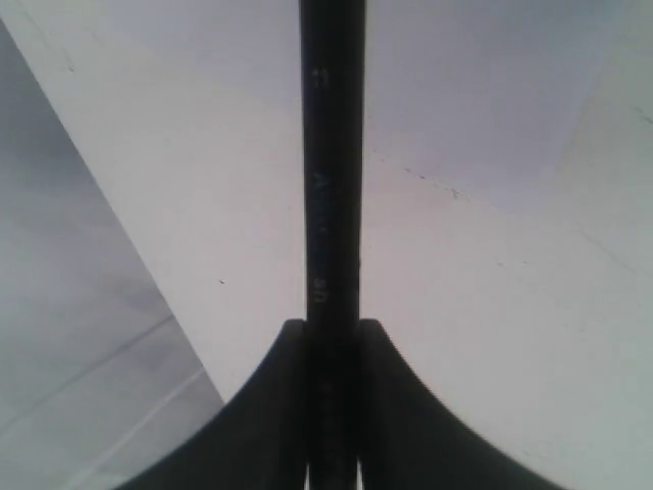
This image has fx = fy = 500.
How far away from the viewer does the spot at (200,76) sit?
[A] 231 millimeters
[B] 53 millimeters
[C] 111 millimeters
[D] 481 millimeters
[A]
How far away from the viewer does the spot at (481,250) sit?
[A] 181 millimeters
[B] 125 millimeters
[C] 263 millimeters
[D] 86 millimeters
[A]
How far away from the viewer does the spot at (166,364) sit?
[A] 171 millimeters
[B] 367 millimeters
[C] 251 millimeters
[B]
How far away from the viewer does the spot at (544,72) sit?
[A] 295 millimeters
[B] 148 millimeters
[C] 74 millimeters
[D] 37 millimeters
[B]
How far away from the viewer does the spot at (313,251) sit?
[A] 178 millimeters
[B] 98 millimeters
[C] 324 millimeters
[B]
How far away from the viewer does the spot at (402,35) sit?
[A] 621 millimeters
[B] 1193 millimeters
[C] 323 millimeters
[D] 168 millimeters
[D]
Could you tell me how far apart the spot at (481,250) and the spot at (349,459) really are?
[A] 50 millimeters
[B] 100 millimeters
[B]
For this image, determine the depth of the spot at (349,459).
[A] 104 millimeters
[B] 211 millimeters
[A]
